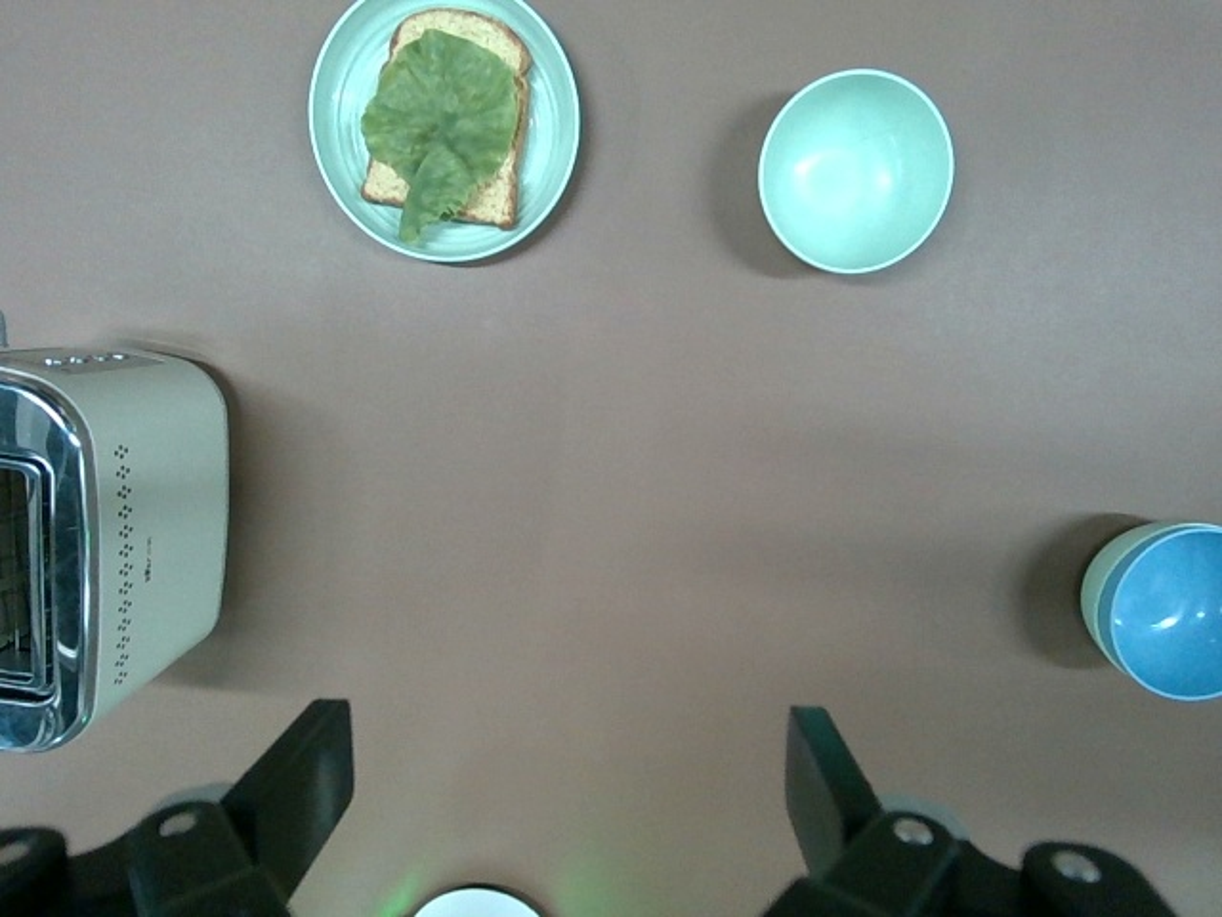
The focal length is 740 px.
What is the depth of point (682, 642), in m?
0.64
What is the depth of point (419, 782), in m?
0.67
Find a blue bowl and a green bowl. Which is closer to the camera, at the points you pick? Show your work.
Blue bowl: pixel (1152, 593), depth ≈ 60.1 cm
Green bowl: pixel (860, 157), depth ≈ 54.6 cm
Depths: 54.6 < 60.1
Answer: green bowl
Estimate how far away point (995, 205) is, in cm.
56.6
